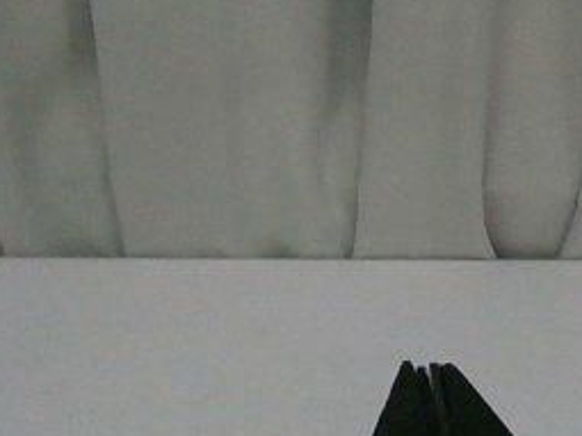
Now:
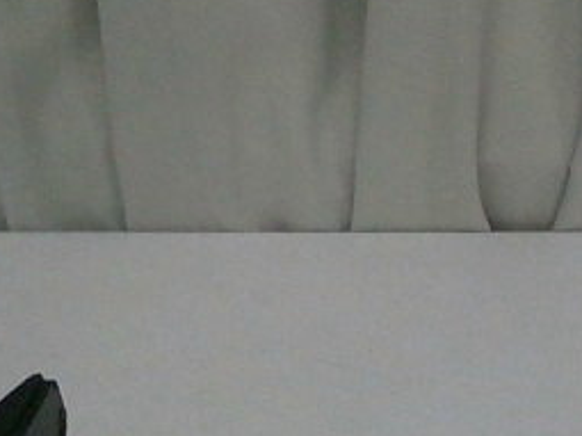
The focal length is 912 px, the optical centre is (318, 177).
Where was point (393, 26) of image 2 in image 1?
[398, 54]
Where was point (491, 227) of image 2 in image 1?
[496, 255]
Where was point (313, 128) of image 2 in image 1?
[315, 155]
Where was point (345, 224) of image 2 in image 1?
[348, 252]
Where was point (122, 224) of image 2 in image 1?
[119, 251]
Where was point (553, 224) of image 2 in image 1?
[560, 253]
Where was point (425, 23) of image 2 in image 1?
[431, 51]
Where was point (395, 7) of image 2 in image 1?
[401, 35]
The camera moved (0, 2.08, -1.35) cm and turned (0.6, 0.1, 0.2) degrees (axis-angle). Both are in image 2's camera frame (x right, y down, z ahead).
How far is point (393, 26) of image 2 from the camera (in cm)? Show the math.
In image 1: (398, 54)
Lens distortion: small
With the camera's turn undone = (398, 54) rotated by (-0.6, -0.1, -0.2) degrees = (396, 63)
Shift in y = 63 - 26 = 37 px
Pixels from centre = 63 - 177 = -114 px
Depth = (focal length · move down - pixels from centre · move ahead) / shift = (912 · 2.08 - (-114) · (-1.35)) / 37 = (1896.96 - 153.9) / 37 = 1743.06 / 37 = 47.1 cm
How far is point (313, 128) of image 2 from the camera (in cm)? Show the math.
In image 1: (315, 155)
Lens distortion: small
With the camera's turn undone = (315, 155) rotated by (-0.6, -0.1, -0.2) degrees = (313, 165)
Shift in y = 165 - 128 = 37 px
Pixels from centre = 165 - 177 = -12 px
Depth = (focal length · move down - pixels from centre · move ahead) / shift = (912 · 2.08 - (-12) · (-1.35)) / 37 = (1896.96 - 16.2) / 37 = 1880.76 / 37 = 50.8 cm
